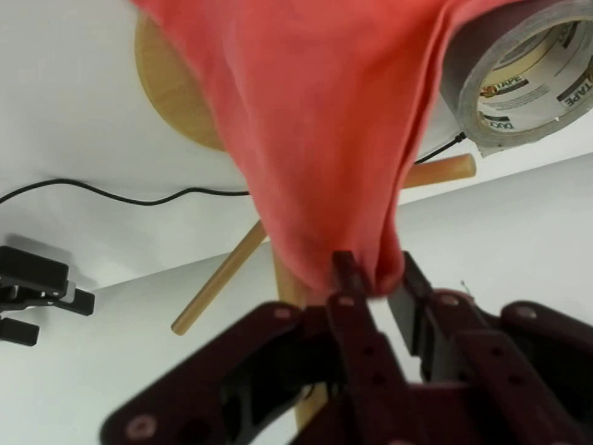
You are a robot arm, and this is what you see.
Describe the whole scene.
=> A gripper at the bottom of the view pinches a reddish cloth that hangs across the middle of the picture. Around it are several wooden rods, a round wooden piece and a grey roll of duct tape. A thin black cable runs across the white surface, and a black clamp-like object sits at the left.
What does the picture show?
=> A dark gripper holds a piece of red cloth above a white surface with wooden sticks and a roll of tape nearby.
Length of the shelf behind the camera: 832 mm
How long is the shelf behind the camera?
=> The shelf behind the camera is 832 mm long.
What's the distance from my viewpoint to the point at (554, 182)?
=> 517 mm
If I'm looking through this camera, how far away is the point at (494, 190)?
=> 516 mm
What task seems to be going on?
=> The gripper seems to be moving or arranging a red cloth.
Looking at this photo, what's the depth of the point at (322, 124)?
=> 172 mm
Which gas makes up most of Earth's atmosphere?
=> Nitrogen
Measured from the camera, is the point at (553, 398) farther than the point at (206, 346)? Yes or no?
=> No
